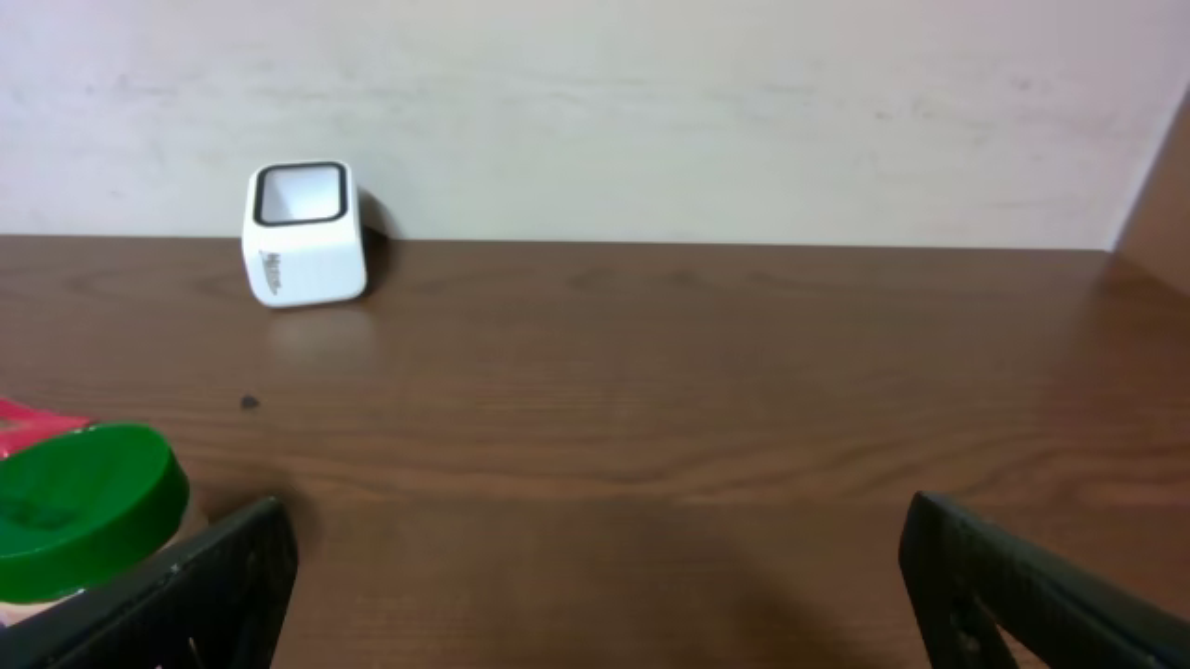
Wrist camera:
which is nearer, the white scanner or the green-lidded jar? the green-lidded jar
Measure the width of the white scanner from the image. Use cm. ~8.5 cm
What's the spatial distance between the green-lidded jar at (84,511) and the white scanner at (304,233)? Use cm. ~30.5 cm
